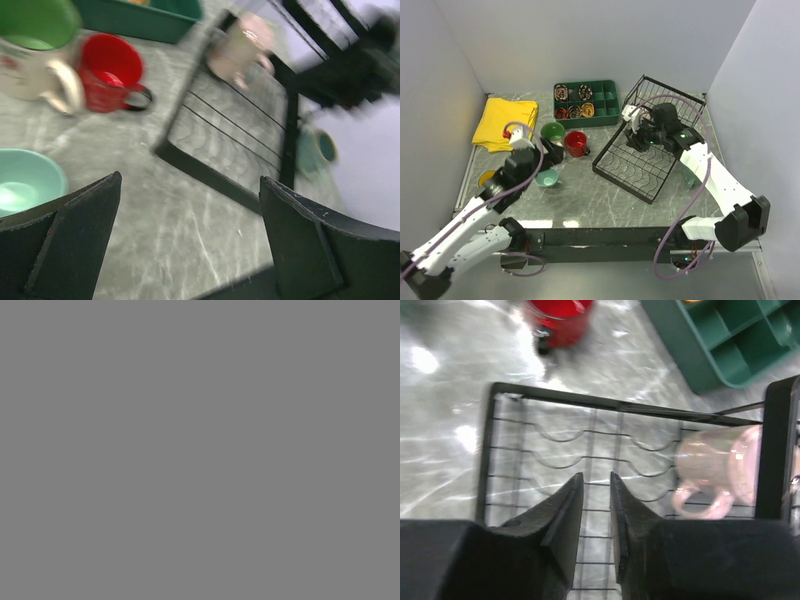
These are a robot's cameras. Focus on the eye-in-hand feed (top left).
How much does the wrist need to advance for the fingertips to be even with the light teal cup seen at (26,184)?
6.5 cm.
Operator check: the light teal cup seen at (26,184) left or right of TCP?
Left.
